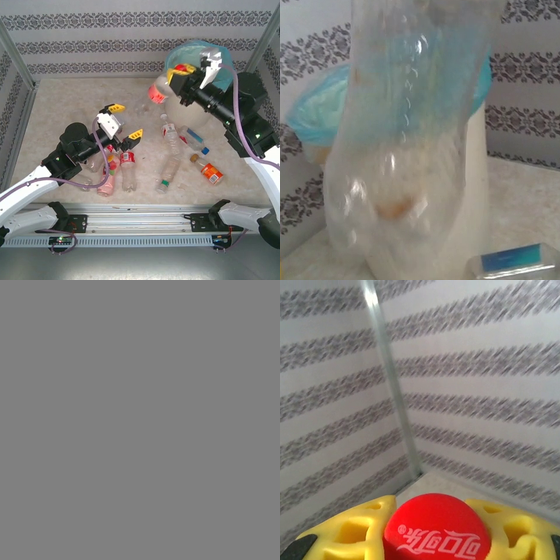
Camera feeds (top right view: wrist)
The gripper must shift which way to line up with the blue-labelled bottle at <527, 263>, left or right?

From what I can see, right.

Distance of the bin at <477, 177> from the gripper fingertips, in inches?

14.5 inches away.

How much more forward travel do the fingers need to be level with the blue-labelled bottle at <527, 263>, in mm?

274 millimeters along the approach axis.

